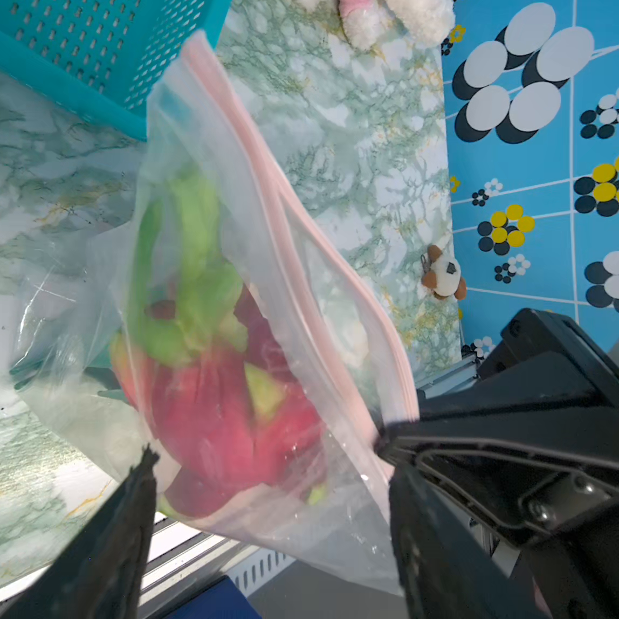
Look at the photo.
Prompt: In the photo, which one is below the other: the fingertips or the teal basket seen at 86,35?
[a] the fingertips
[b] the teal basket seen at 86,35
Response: a

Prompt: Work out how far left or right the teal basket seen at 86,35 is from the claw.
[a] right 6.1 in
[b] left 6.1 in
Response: b

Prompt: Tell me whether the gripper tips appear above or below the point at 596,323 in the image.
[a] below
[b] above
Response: a

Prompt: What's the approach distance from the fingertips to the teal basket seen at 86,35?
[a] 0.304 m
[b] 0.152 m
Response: a

